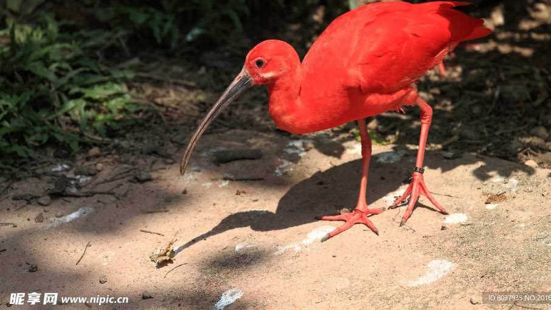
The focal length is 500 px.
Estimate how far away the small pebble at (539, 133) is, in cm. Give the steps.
Edge pixels: (531, 129), (548, 136)
Physical size ≈ 14.8 cm
Size in pixels = sqrt((548 - 531)^2 + (136 - 129)^2) = 18 px
Depth = focal length * physical size / size in pixels = 500 * 14.8 / 18 = 411.1 cm
